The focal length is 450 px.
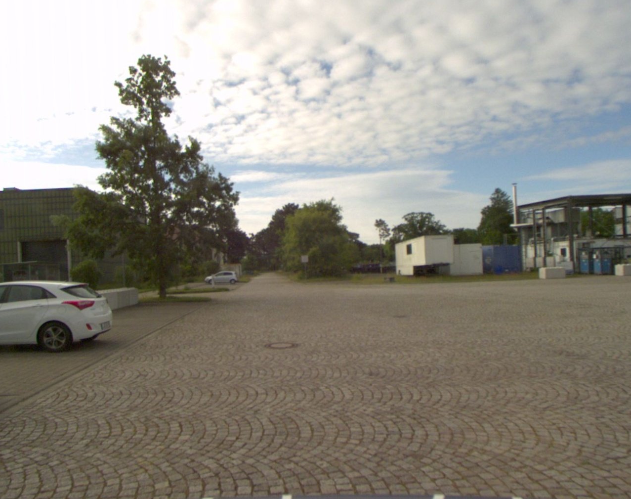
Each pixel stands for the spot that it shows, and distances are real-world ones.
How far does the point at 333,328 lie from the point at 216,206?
14.9m

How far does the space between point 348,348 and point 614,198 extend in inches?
1610

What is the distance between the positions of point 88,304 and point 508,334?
10.2 meters

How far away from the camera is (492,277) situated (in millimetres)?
41697

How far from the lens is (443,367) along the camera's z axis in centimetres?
794

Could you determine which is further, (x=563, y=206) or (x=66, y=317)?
(x=563, y=206)

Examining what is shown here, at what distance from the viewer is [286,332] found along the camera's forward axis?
12771mm

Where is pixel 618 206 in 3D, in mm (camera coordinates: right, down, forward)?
(28774, -3940, 45330)

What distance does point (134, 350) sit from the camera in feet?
32.0

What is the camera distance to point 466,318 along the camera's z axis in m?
15.7

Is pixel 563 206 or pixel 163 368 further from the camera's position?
pixel 563 206

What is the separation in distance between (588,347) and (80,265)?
1376 inches

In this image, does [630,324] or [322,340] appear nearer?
[322,340]

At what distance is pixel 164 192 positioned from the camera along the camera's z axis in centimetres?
2499

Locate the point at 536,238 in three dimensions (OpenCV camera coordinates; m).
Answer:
(21.82, -0.98, 46.48)

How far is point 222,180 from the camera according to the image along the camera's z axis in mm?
24847

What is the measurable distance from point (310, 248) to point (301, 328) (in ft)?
130

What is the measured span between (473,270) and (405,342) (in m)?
33.5

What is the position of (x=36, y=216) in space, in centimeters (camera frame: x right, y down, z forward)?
(-2765, -316, 4278)

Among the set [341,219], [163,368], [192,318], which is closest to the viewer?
[163,368]

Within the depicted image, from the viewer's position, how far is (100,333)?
9.26 m

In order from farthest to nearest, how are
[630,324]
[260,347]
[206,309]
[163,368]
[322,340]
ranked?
1. [206,309]
2. [630,324]
3. [322,340]
4. [260,347]
5. [163,368]

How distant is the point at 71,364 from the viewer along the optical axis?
8.25m
